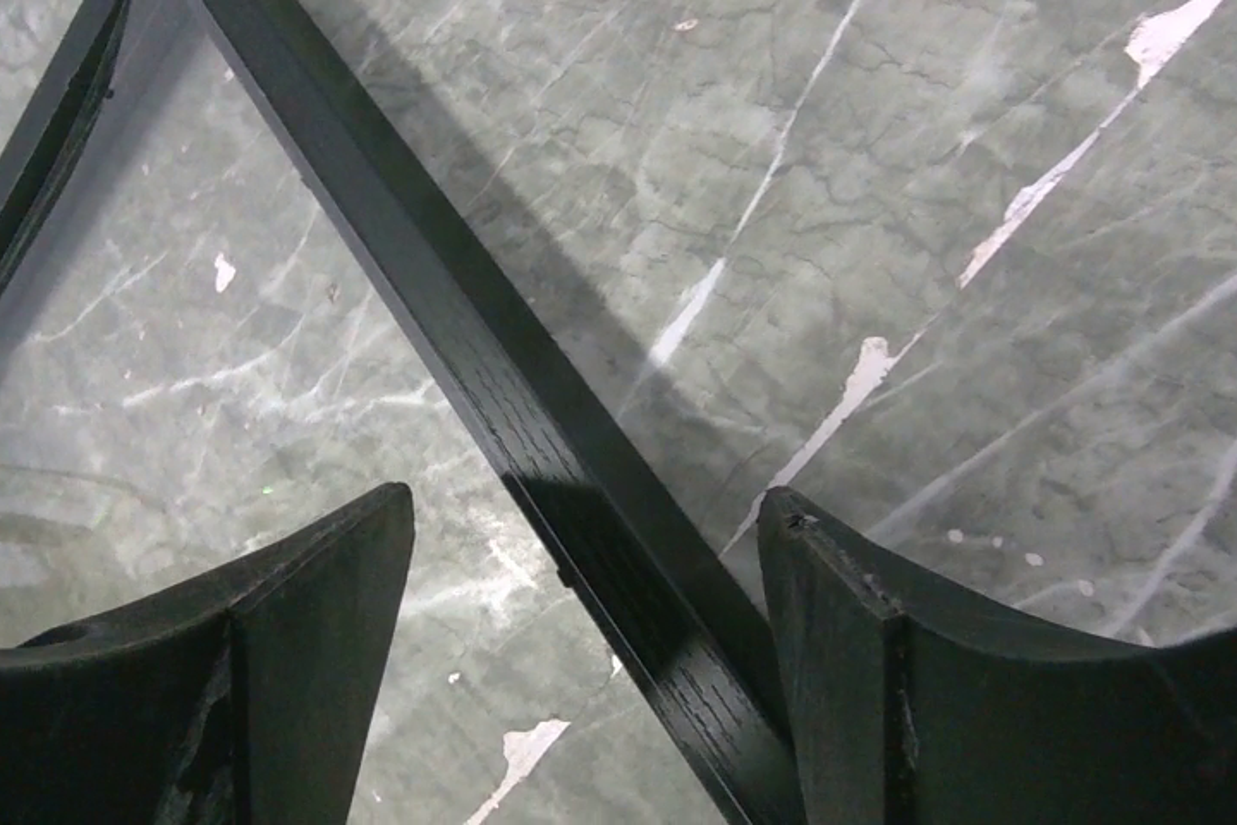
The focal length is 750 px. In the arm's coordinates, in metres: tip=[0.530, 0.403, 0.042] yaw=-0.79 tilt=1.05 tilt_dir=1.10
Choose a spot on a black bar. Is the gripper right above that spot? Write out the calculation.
Black bar: pixel (672, 611)
Going straight down, the gripper lands at: (599, 502)
Gap right in the picture ≈ 0.015 m
Gap up in the picture ≈ -0.022 m
Picture right, in the arm's axes = (cos(yaw), sin(yaw)) = (cos(-0.79), sin(-0.79)) = (0.704, -0.710)
Picture up, in the arm's axes = (-sin(yaw), cos(yaw)) = (0.710, 0.704)
Move = gap right × picture right + gap up × picture up = 0.015 × (0.704, -0.710) + (-0.022) × (0.710, 0.704) = (-0.005, -0.026) m
Goal = tip + move = (0.530, 0.403) + (-0.005, -0.026) = (0.525, 0.377) m
Distance to move = √((-0.005)² + (-0.026)²) = 0.026 m
Lined up (within 0.02 m)? 0.026 ≥ 0.02, so no
